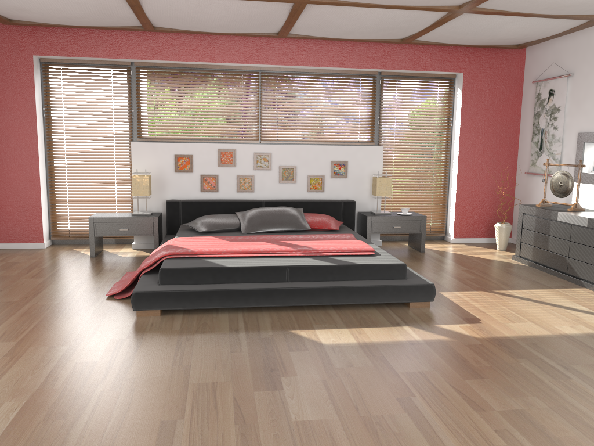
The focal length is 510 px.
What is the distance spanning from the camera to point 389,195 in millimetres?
5913

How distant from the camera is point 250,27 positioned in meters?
5.10

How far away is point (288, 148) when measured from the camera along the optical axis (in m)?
5.96

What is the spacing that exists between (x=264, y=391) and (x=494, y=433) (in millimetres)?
1049

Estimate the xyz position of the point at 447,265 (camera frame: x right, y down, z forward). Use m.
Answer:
(1.55, 0.43, 5.30)

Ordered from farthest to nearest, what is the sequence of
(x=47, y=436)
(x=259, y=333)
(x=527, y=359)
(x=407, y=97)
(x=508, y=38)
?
(x=407, y=97)
(x=508, y=38)
(x=259, y=333)
(x=527, y=359)
(x=47, y=436)

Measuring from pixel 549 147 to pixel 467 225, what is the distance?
1.32 metres

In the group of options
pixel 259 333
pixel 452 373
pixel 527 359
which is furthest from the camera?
pixel 259 333

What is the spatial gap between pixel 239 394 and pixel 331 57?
4510mm

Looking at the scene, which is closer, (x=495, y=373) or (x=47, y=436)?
(x=47, y=436)

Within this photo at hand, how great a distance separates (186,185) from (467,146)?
3453 mm

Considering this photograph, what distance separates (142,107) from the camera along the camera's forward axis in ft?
19.6

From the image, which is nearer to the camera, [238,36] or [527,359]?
[527,359]

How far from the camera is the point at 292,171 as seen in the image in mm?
6005

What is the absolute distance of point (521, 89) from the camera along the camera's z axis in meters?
6.38

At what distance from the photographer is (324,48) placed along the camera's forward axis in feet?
19.5

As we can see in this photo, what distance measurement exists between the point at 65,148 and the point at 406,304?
4.30 meters

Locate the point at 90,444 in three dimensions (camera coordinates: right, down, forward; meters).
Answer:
(-0.82, 0.88, 2.04)

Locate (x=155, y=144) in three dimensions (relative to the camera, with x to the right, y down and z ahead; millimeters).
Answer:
(-1581, -870, 5735)

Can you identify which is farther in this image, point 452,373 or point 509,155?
point 509,155

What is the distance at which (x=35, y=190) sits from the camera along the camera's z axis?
5.71m

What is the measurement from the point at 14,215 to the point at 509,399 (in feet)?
17.6

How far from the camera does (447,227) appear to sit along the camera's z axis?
6699mm
